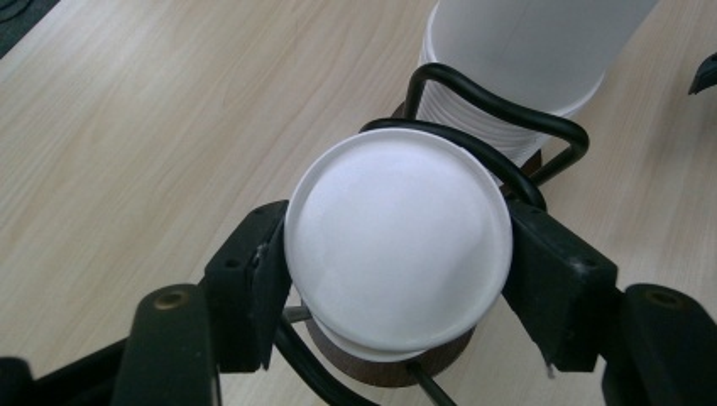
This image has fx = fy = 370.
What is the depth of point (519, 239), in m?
0.085
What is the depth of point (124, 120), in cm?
26.7
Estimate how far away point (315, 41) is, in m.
0.286
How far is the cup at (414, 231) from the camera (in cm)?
8.3
